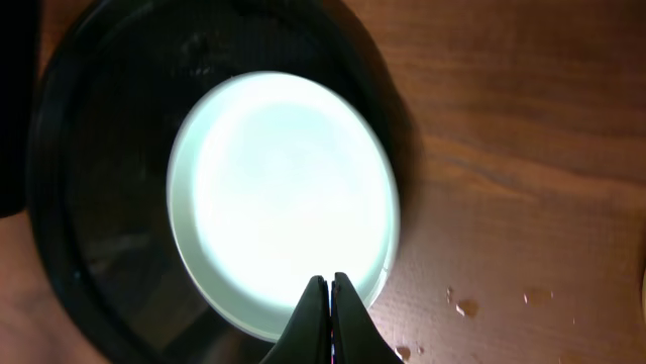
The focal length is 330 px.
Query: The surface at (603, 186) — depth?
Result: about 19.2 centimetres
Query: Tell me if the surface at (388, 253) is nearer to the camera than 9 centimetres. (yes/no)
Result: no
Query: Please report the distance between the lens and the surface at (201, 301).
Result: about 28.9 centimetres
